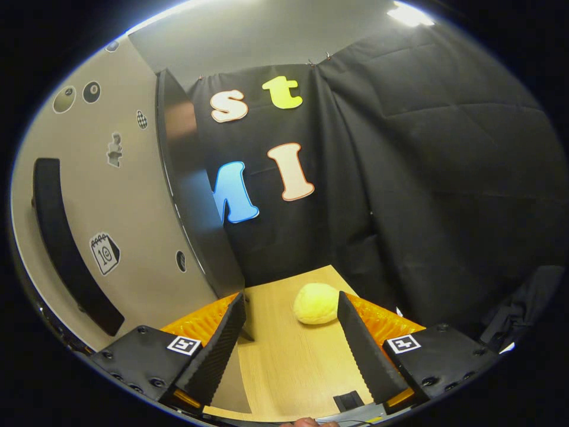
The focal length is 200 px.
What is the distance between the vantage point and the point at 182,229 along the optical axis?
34.0 cm

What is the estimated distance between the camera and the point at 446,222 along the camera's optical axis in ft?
1.667

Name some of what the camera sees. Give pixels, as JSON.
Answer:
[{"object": "door", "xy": [105, 225]}]

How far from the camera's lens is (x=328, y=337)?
446mm

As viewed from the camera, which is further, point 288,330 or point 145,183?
point 288,330

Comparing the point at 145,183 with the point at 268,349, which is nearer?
the point at 145,183

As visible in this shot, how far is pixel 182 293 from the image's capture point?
0.260 meters

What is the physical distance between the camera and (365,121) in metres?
0.702

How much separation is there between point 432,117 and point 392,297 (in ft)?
3.105

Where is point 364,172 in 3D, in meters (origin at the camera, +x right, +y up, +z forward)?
(0.358, 0.210, 0.786)

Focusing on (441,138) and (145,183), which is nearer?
(145,183)

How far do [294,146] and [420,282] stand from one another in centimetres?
91.0

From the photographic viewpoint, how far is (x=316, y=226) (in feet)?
2.919

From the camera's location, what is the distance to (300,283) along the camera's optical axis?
2.506 ft

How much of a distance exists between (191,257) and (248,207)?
497 millimetres

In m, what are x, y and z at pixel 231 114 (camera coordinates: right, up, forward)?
(-0.261, 0.545, 0.784)

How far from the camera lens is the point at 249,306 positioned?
68.6 cm

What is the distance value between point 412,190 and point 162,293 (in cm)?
81.5
